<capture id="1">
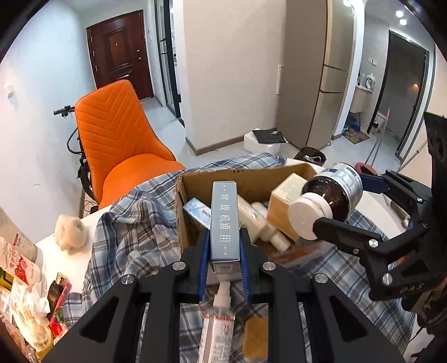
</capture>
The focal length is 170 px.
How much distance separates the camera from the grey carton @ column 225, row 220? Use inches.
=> 4.5
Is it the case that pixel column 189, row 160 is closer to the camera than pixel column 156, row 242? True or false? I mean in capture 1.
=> False
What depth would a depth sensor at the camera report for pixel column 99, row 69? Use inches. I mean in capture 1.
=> 83.9
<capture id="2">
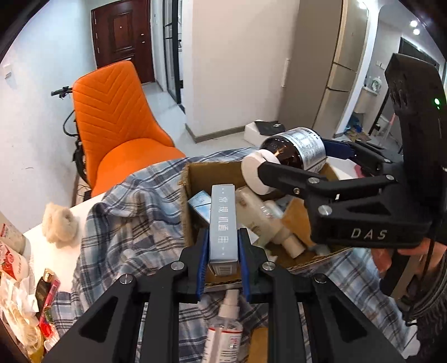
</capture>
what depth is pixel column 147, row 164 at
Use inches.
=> 27.6
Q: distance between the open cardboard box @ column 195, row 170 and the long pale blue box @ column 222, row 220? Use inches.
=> 4.0
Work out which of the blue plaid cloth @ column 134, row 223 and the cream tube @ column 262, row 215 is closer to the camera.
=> cream tube
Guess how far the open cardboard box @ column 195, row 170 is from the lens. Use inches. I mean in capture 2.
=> 7.9
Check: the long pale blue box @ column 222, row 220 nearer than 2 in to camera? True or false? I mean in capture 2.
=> False
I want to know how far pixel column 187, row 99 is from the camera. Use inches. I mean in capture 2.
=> 54.4
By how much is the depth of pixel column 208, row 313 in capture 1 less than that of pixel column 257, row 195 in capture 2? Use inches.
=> 2.9
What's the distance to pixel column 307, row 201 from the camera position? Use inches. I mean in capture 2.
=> 3.3
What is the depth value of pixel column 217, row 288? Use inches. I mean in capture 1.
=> 8.5
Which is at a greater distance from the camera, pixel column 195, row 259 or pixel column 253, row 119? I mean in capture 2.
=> pixel column 253, row 119
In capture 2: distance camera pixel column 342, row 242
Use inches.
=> 2.7
